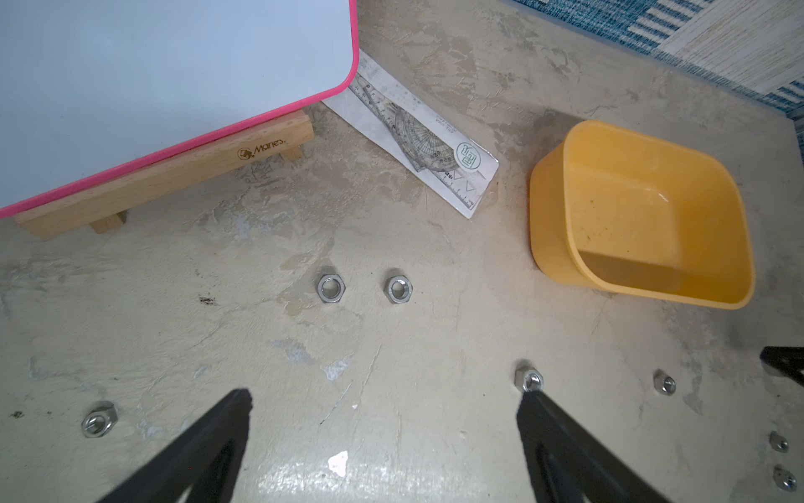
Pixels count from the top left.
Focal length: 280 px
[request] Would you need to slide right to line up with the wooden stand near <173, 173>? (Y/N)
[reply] N.
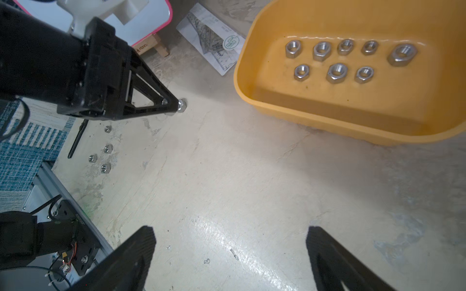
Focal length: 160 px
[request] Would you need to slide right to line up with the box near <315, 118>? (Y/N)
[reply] Y.
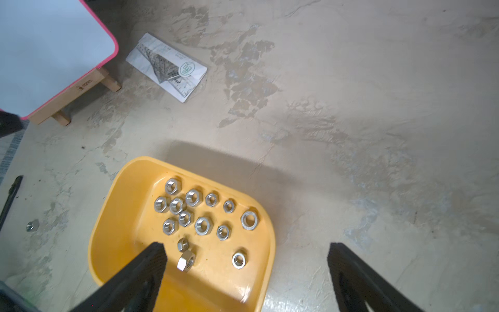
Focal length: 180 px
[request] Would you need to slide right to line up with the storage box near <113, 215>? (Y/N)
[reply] N.
